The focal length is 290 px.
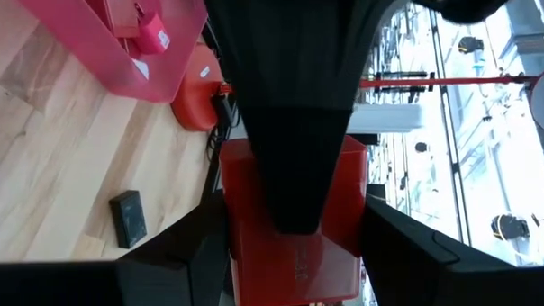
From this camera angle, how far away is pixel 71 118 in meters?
0.280

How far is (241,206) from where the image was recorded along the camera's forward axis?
0.087 meters

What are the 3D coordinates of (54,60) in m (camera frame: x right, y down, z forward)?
(-0.201, -0.085, 0.262)

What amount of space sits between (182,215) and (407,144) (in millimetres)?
4789

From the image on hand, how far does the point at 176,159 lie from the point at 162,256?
16.44 inches

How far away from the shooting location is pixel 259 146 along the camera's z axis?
7.5 centimetres

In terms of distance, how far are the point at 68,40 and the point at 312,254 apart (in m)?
0.298

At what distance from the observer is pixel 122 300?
3.7cm

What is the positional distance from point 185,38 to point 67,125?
0.181 meters

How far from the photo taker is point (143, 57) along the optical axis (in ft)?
1.175

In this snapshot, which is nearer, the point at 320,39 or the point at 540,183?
the point at 320,39

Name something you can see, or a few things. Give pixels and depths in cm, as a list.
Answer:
- block (292, 252): 9.2 cm

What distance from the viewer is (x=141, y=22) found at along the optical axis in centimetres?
34.2

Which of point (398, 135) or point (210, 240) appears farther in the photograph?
point (398, 135)

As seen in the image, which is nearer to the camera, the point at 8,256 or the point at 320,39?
the point at 320,39

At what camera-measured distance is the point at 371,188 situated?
3753 mm

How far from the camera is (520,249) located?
10.648ft

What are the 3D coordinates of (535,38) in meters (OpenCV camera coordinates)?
(3.184, -1.389, 3.581)
